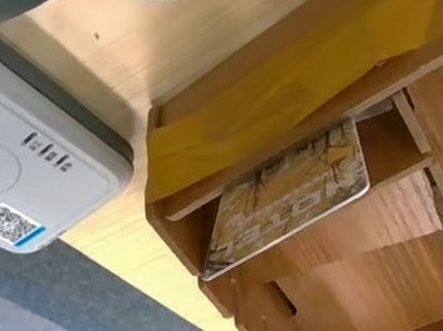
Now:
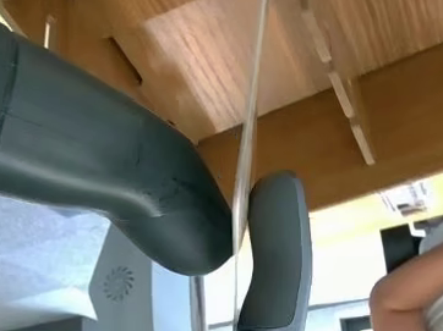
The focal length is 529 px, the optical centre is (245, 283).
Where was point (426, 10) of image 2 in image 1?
out of view
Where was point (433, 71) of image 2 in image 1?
out of view
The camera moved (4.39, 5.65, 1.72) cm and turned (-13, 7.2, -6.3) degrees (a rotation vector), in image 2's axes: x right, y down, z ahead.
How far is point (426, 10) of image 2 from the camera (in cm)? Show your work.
Same point in image 1: out of view, so can't triangulate
Depth by eye ≈ 22.3 cm
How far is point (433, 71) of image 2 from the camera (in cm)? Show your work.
Same point in image 1: out of view, so can't triangulate
Depth by eye ≈ 24.2 cm
